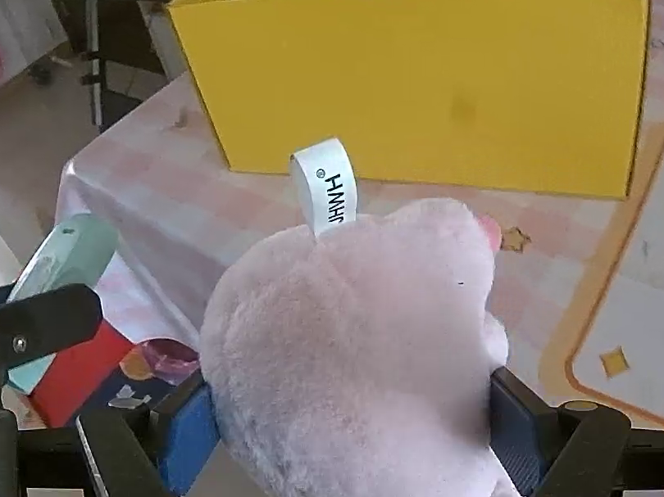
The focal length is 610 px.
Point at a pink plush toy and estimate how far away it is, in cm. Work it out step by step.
Pixel: (352, 346)
Edge pixels: (214, 399), (489, 375)
Span in pixels = sqrt((489 - 214)^2 + (399 - 375)^2) = 276 px
Physical span ≈ 5.4 cm
Distance from the camera = focal length * physical span / span in pixels = 610 * 5.4 / 276 = 11.9 cm
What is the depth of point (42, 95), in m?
2.299
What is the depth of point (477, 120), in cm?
29.3
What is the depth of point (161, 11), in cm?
139.9
